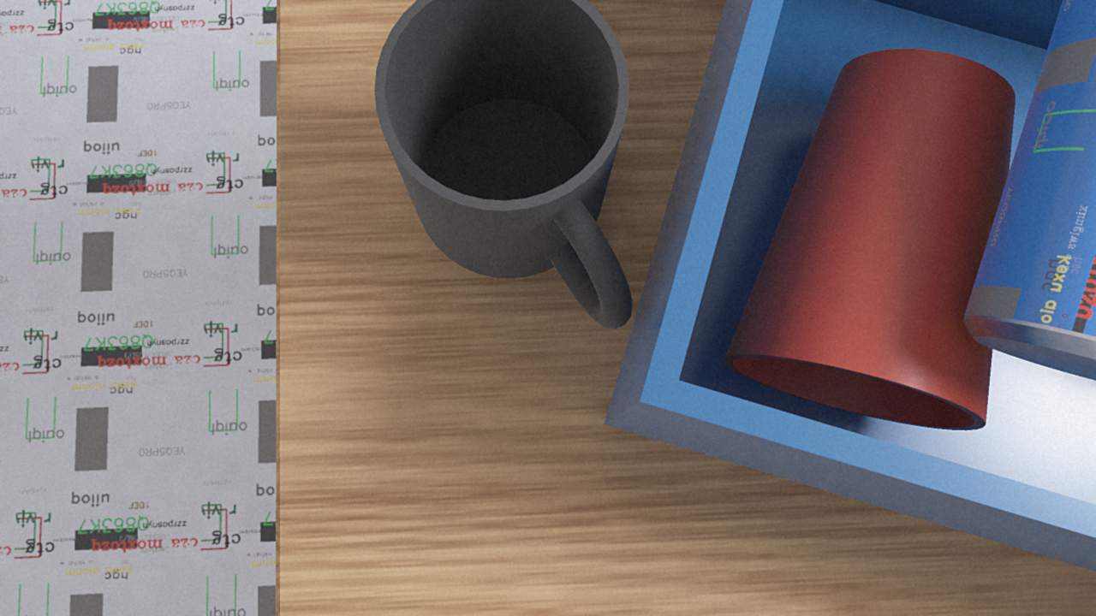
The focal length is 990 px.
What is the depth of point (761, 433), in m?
0.25
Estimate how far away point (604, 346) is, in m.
0.37
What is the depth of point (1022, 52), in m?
0.39
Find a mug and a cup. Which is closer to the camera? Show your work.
Mug: at (510, 137), depth ≈ 38.2 cm
Cup: at (886, 245), depth ≈ 29.9 cm
Compare the depths: 29.9 < 38.2
Answer: cup
